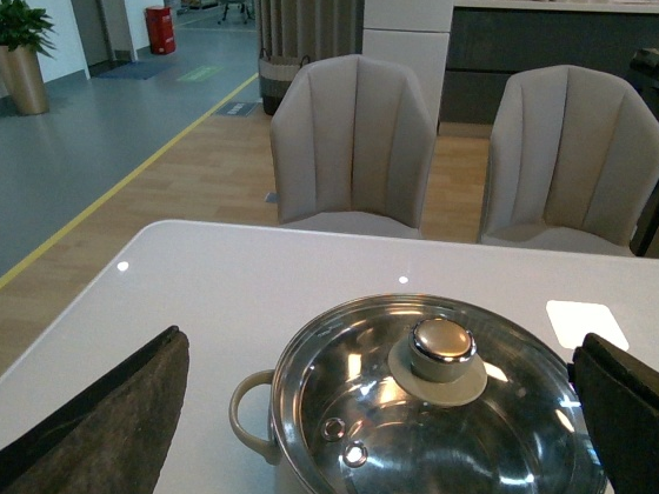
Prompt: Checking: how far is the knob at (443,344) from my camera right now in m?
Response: approximately 0.32 metres

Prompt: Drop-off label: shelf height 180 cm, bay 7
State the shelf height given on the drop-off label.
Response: The shelf height is 180 cm.

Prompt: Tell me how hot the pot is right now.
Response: I can't tell the pot's temperature from a photo.

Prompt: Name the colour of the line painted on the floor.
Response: The line on the floor is yellow.

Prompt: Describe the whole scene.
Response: A shiny lidded pot sits on a white table between two dark gripper fingers, with two upholstered chairs on the far side. Behind them, a wood-look floor meets a grey floor along a painted line, and a potted plant stands at the upper left.

